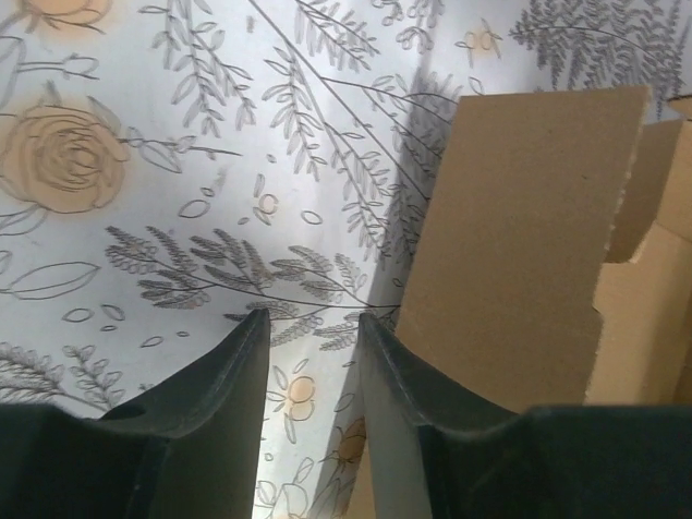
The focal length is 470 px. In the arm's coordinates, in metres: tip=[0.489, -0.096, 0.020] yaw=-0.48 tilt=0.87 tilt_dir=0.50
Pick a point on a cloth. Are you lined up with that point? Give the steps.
Cloth: pixel (148, 159)
Going straight down, the gripper lands at: (296, 311)
Offset right in the image ~ -0.045 m
Offset up in the image ~ 0.050 m
Image right, in the arm's axes = (cos(yaw), sin(yaw)) = (cos(-0.48), sin(-0.48)) = (0.887, -0.462)
Image up, in the arm's axes = (-sin(yaw), cos(yaw)) = (0.462, 0.887)
Move = offset right * image right + offset up * image up = -0.045 * (0.887, -0.462) + 0.050 * (0.462, 0.887) = (-0.017, 0.065) m
New position = tip + move = (0.489, -0.096) + (-0.017, 0.065) = (0.472, -0.031) m
Distance to move = sqrt((-0.017)**2 + 0.065**2) = 0.067 m
Lined up (within 0.02 m)? 0.067 >= 0.02, so no
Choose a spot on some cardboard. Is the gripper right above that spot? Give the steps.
Cardboard: pixel (553, 234)
Going straight down, the gripper lands at: (296, 311)
Offset right in the image ~ 0.049 m
Offset up in the image ~ 0.030 m
Image right, in the arm's axes = (cos(yaw), sin(yaw)) = (cos(-0.48), sin(-0.48)) = (0.887, -0.462)
Image up, in the arm's axes = (-sin(yaw), cos(yaw)) = (0.462, 0.887)
Move = offset right * image right + offset up * image up = 0.049 * (0.887, -0.462) + 0.030 * (0.462, 0.887) = (0.057, 0.004) m
New position = tip + move = (0.489, -0.096) + (0.057, 0.004) = (0.546, -0.092) m
Distance to move = sqrt(0.057**2 + 0.004**2) = 0.057 m
Lined up (within 0.02 m)? 0.057 >= 0.02, so no
